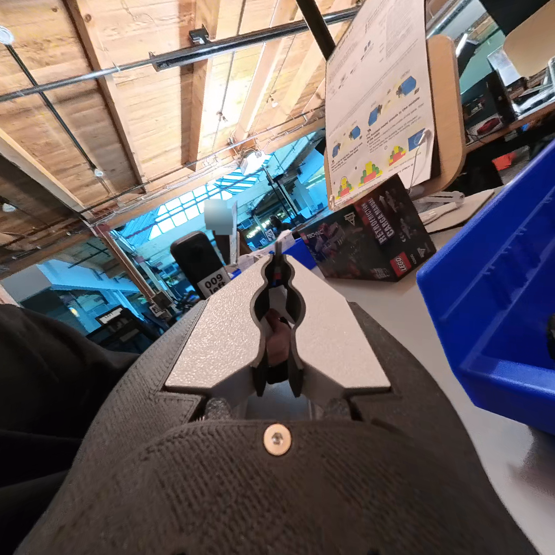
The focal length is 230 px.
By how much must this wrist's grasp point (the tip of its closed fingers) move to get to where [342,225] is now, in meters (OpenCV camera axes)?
(0.111, -0.074, 0.241)

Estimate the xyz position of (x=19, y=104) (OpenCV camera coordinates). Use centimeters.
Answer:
(-271.5, -182.0, 245.3)

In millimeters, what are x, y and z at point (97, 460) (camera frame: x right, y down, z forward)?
(-38, 39, 50)

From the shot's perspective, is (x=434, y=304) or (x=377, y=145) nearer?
(x=434, y=304)

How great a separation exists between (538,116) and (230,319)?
169.4 cm

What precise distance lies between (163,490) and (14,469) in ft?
1.024

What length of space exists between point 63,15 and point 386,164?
3.333 meters

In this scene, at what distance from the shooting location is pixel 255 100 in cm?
449.4

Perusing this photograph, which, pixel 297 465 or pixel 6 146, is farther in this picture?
pixel 6 146

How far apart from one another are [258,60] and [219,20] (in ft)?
3.924

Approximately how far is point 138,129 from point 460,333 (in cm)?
494.7

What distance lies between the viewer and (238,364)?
0.228ft

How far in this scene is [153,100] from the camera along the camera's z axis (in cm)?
340.0

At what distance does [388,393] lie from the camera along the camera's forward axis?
0.206 ft

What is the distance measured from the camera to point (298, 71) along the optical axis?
4776 mm

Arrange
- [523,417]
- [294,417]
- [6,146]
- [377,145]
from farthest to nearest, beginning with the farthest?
[6,146], [377,145], [294,417], [523,417]

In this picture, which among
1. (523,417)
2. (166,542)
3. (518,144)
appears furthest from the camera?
(518,144)

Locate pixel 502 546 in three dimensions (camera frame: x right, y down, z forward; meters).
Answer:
(0.037, 0.045, 0.039)

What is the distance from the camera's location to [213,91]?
3922mm

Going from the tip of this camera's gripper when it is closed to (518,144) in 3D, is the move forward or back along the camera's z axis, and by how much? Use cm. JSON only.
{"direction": "forward", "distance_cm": 106.3}

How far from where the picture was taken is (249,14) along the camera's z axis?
3.012 m

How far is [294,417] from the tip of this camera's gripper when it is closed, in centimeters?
17.3

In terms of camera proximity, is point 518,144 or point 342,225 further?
point 518,144

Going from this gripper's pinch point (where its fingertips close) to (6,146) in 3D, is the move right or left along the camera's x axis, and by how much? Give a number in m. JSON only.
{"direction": "left", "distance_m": 2.883}

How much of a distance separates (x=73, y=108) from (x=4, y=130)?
73.6 cm

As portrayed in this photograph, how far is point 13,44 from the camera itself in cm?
201.0

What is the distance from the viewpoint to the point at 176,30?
2673 millimetres
